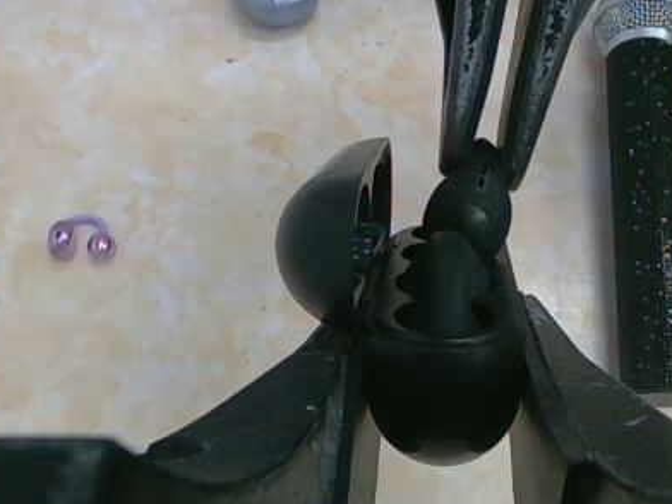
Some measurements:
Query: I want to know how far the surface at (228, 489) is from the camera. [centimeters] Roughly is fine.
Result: The surface at (228, 489) sits about 5 centimeters away.
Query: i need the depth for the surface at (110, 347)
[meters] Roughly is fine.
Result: That's 0.36 meters.
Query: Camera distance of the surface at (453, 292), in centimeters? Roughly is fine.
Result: The depth is 11 centimeters.
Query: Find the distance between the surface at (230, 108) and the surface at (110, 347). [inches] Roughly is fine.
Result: 5 inches
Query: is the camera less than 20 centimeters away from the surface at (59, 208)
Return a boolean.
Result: False
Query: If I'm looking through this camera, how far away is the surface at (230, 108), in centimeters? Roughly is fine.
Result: The camera is 41 centimeters from the surface at (230, 108).
